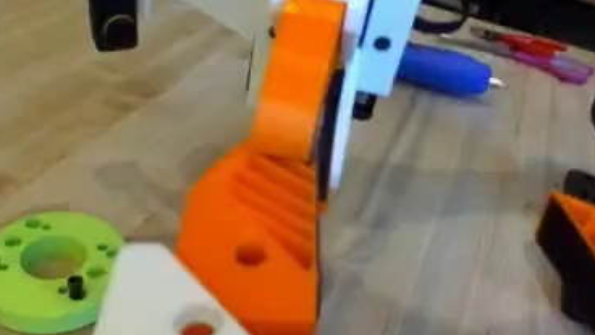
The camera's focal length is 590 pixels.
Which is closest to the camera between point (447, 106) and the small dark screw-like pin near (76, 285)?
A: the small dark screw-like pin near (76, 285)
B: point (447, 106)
A
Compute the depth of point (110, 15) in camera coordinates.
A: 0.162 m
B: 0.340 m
B
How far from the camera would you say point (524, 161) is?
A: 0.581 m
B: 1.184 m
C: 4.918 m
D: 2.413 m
A
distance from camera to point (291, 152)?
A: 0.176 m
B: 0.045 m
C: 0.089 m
A
